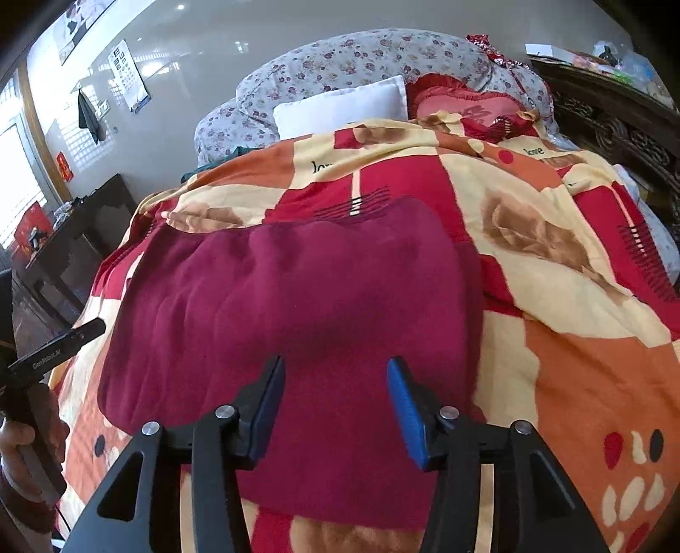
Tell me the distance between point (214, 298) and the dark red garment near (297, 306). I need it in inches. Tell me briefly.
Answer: Point (214, 298) and the dark red garment near (297, 306) sit about 4 inches from each other.
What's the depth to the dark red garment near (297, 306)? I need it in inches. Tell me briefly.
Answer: Looking through the camera, the dark red garment near (297, 306) is about 7 inches away.
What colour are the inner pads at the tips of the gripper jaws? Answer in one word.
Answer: Blue
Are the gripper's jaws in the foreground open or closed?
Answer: Open
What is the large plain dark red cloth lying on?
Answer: A patterned blanket on the bed
